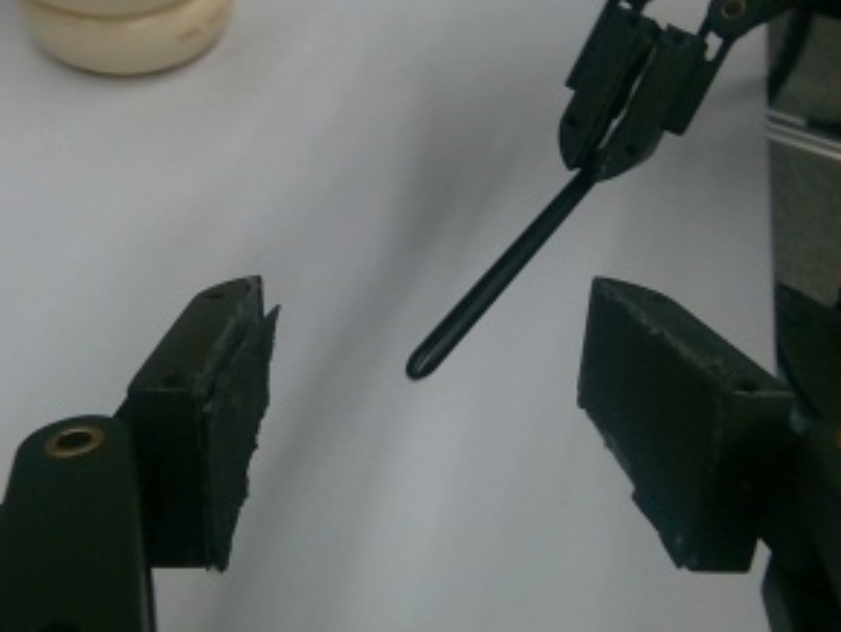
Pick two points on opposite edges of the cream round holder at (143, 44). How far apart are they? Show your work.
Physical span: about 8.7 cm
Edges: (38, 40), (228, 17)
Span in the image = sqrt((228 - 38)^2 + (40 - 17)^2) = 191 px
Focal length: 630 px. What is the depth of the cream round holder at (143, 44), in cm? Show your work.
Depth = focal length * physical span / span in the image = 630 * 8.7 / 191 = 28.7 cm
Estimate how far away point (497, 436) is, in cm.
22.1
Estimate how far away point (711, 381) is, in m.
0.070
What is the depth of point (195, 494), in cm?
7.3
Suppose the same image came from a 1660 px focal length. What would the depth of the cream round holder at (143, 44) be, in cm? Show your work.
Depth = focal length * physical span / span in the image = 1660 * 8.7 / 191 = 75.6 cm
